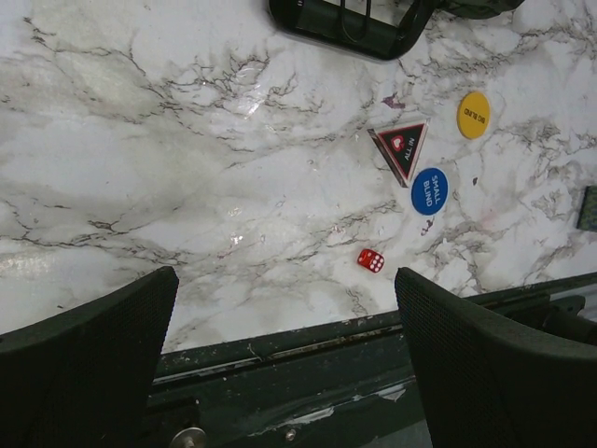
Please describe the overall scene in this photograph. The photograph looks down on a white marbled surface with grey veining, with two dark gripper fingers in the lower corners. Several small gaming items lie on the right side, including a yellow disc, a blue disc, a red and black triangular marker and a red die. A dark piece of equipment is partly visible at the top edge, and a dark edge runs along the lower part of the surface.
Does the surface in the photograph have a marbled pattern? Yes, the surface has a marbled pattern.
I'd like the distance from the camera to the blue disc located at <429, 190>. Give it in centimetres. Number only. 37.4
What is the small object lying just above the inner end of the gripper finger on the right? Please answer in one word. Die
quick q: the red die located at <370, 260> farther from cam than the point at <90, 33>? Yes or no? yes
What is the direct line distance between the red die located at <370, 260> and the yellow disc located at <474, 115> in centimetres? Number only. 19.7
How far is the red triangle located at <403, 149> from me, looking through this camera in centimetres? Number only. 34.3
